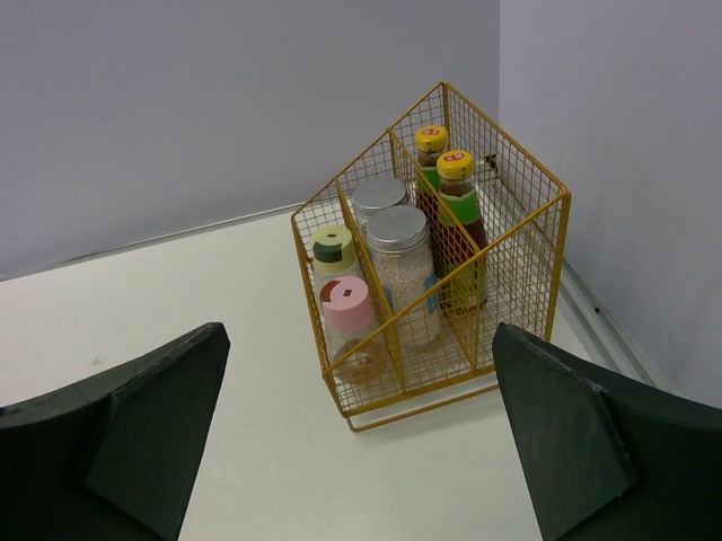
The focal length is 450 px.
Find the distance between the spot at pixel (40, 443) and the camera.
The estimated depth of the spot at pixel (40, 443) from the camera is 6.5 cm.

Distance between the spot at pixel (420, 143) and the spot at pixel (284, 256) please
Taking depth into account, the spot at pixel (420, 143) and the spot at pixel (284, 256) are 33.6 cm apart.

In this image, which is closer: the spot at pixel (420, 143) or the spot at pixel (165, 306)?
Of the spot at pixel (165, 306) and the spot at pixel (420, 143), the one nearer the lens is the spot at pixel (420, 143).

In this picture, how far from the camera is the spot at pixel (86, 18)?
The spot at pixel (86, 18) has a depth from the camera of 60.0 cm.

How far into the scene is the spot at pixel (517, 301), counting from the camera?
In this image, the depth of the spot at pixel (517, 301) is roughly 54.7 cm.

